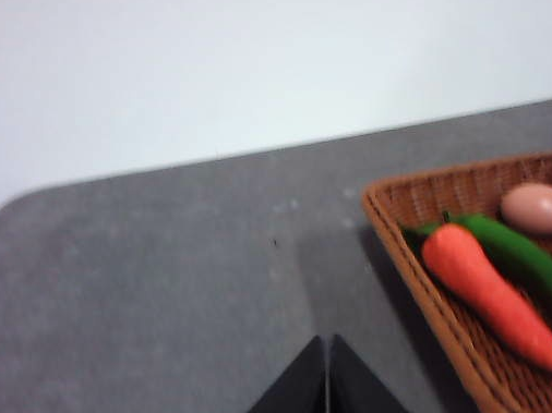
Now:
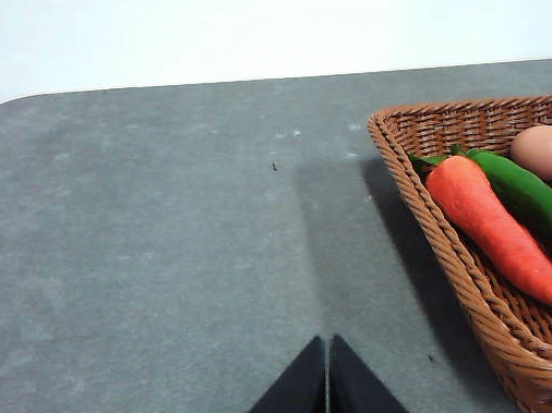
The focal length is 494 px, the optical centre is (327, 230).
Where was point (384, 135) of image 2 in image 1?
[377, 211]
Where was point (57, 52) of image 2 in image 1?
[61, 147]
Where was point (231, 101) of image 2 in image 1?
[230, 177]
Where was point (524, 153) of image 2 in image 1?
[514, 213]
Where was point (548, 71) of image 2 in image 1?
[530, 117]
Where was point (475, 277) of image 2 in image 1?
[475, 362]
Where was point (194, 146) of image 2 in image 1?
[197, 228]
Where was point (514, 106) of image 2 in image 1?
[499, 168]
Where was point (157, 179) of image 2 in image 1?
[164, 266]
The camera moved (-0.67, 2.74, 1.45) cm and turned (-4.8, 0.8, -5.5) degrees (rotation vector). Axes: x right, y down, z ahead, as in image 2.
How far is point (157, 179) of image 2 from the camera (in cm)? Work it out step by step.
In image 1: (164, 266)
Lens distortion: small
With the camera's turn undone = (164, 266) rotated by (4.8, -0.8, 5.5) degrees = (156, 209)
Disparity in y = 209 - 179 = 30 px
Pixels from centre = 209 - 230 = -21 px
Depth = (focal length × move down - pixels from centre × move ahead) / disparity = (494 × 2.74 - (-21) × 1.45) / 30 = (1353.56 - (-30.45)) / 30 = 1384.01 / 30 = 46.1 cm
